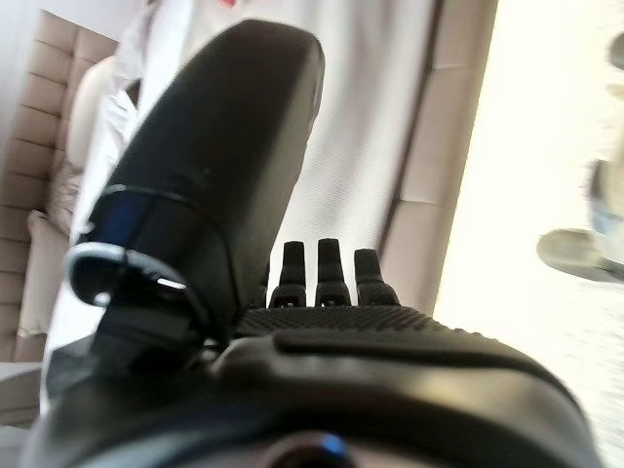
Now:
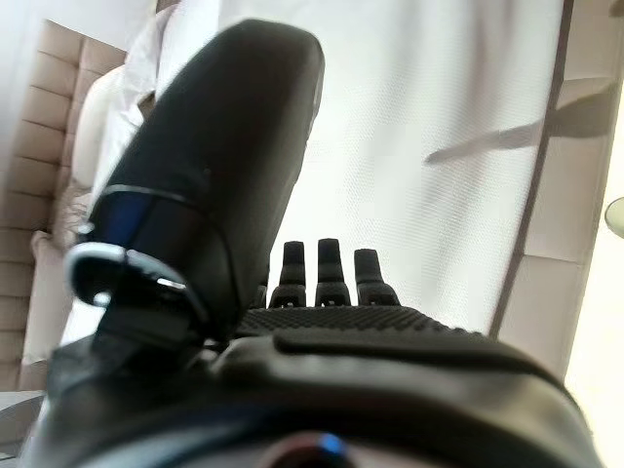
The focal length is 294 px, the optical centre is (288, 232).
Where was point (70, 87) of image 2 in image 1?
[65, 74]
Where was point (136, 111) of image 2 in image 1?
[125, 96]
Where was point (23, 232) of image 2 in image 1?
[20, 211]
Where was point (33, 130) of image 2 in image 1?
[30, 114]
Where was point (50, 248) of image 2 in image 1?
[45, 226]
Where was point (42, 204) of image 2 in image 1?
[38, 185]
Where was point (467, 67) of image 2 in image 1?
[349, 59]
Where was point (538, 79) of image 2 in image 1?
[408, 68]
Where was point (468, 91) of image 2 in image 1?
[350, 76]
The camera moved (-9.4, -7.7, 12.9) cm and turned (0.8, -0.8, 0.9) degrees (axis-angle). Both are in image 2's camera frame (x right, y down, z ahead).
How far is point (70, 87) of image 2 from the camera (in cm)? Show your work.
Match in image 1: (65, 74)
Lens distortion: small
With the camera's turn undone = (65, 74) rotated by (-0.8, 0.8, -0.9) degrees = (71, 84)
Disparity in y = 84 − 87 = -3 px, too small to triangulate
Estimated depth ≈ 176.0 cm
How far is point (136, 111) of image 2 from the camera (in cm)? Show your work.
Match in image 1: (125, 96)
Lens distortion: small
With the camera's turn undone = (125, 96) rotated by (-0.8, 0.8, -0.9) degrees = (129, 104)
Disparity in x = 129 − 136 = -7 px, too small to triangulate
Estimated depth ≈ 99.4 cm
